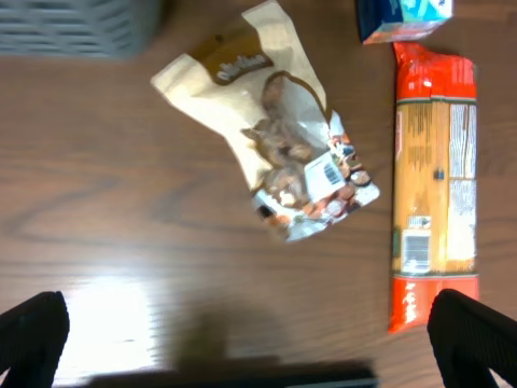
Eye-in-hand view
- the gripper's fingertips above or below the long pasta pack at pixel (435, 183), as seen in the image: below
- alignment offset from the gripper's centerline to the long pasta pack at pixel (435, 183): right by 19.1 cm and down by 6.8 cm
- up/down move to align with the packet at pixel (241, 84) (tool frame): up by 2.9 cm
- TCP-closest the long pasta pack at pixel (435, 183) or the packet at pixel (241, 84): the packet
